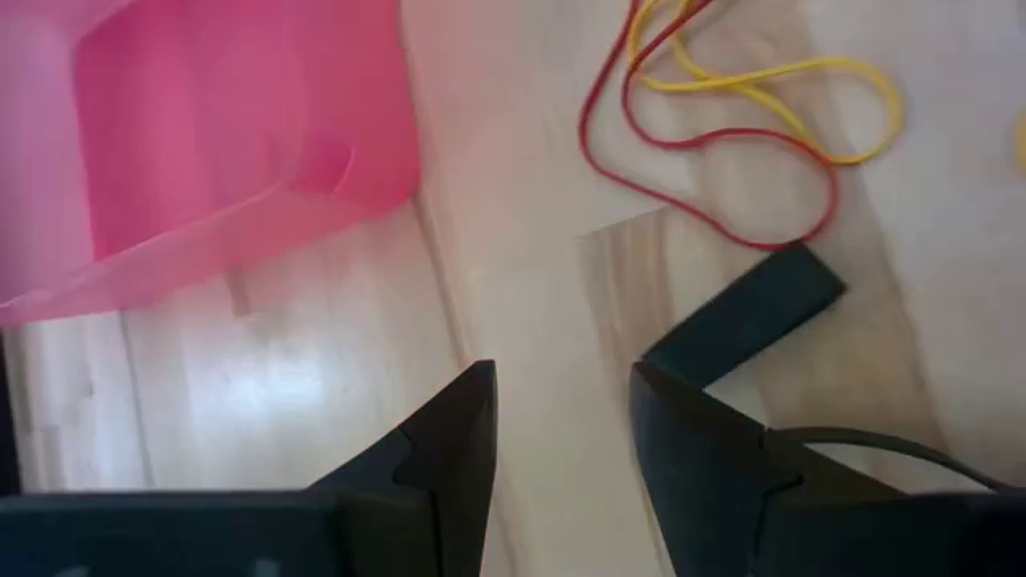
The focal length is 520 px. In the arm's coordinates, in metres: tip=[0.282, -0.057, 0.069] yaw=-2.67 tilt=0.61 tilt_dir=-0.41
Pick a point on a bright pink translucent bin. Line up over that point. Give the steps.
Bright pink translucent bin: pixel (209, 130)
Going straight down, the gripper lands at: (633, 370)
Offset right in the picture ≈ -0.208 m
Offset up in the picture ≈ 0.117 m
Picture right, in the arm's axes = (cos(yaw), sin(yaw)) = (cos(-2.67), sin(-2.67)) = (-0.891, -0.454)
Picture up, in the arm's axes = (-sin(yaw), cos(yaw)) = (0.454, -0.891)
Move = offset right × picture right + offset up × picture up = -0.208 × (-0.891, -0.454) + 0.117 × (0.454, -0.891) = (0.238, -0.010) m
New position = tip + move = (0.282, -0.057) + (0.238, -0.010) = (0.520, -0.067) m
Length of the move = √(0.238² + (-0.010)²) = 0.238 m
Already lined up (within 0.02 m)? 0.238 ≥ 0.02, so no
